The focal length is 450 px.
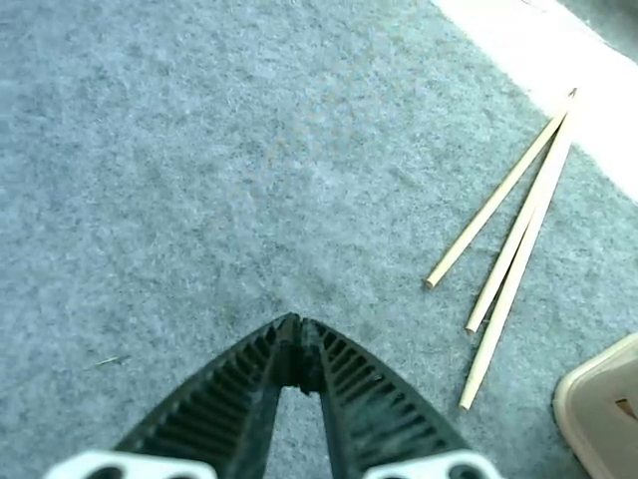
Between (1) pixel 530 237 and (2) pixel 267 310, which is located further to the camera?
(1) pixel 530 237

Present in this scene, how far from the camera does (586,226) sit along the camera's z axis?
0.749 feet

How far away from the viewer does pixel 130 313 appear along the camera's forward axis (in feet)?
0.57

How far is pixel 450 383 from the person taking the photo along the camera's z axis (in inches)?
7.03

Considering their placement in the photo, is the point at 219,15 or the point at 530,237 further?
the point at 219,15

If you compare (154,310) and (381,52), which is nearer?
(154,310)

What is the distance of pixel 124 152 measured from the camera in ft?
0.69

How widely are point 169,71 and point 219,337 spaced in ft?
0.49

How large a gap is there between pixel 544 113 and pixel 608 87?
6.1 cm

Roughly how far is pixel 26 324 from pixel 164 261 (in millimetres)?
53

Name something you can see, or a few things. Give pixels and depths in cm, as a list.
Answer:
- basket (603, 409): 15.6 cm

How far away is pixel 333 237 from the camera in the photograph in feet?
0.67

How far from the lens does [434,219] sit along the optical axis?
21.6 cm

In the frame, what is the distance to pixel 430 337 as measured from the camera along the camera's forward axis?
0.612 feet

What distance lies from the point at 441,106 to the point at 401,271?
0.365ft

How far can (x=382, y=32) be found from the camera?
0.923 ft

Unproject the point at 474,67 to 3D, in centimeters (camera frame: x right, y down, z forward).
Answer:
(8.8, -10.6, 27.8)

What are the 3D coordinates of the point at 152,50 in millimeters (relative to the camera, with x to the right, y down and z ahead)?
(-97, -103, 245)
